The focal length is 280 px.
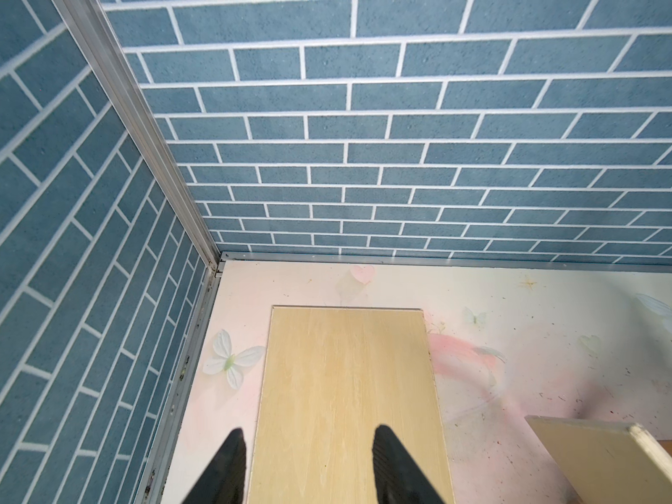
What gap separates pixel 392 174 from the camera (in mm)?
497

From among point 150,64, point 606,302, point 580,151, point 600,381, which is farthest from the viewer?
point 606,302

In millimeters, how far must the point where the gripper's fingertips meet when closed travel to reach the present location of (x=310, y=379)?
428

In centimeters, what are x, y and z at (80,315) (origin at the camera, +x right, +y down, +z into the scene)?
(-31.8, 7.3, 31.6)

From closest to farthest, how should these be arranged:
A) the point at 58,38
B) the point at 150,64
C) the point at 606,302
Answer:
the point at 58,38, the point at 150,64, the point at 606,302

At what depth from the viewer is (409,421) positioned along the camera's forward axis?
457 mm

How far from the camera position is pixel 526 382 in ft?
1.668

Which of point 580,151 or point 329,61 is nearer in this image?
point 329,61

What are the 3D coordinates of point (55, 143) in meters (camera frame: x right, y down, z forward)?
(-0.312, -0.114, 0.292)

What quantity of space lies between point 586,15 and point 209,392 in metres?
0.690

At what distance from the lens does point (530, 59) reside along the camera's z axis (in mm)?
375

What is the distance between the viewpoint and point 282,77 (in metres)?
0.382

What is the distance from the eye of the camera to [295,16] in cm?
33.5

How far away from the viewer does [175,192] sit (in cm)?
49.5

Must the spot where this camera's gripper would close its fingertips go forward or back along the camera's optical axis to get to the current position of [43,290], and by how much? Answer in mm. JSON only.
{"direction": "forward", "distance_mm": 182}

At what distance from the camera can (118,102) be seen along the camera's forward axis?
371 millimetres

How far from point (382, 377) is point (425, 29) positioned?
0.468 meters

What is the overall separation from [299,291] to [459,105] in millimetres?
405

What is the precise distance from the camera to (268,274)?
619 mm

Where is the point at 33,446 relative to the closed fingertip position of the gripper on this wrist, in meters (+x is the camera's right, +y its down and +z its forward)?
(-0.312, 0.135, 0.164)

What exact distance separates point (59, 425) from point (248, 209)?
1.340 feet

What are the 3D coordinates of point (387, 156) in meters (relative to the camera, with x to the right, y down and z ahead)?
(0.079, -0.141, 0.471)

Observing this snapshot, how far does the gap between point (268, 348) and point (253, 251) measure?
229 millimetres

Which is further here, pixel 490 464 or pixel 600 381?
pixel 600 381

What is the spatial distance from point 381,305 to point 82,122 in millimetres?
539

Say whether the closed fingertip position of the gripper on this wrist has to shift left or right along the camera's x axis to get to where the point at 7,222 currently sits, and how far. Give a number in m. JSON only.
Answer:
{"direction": "left", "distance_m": 0.306}

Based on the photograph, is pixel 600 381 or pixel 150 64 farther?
pixel 600 381
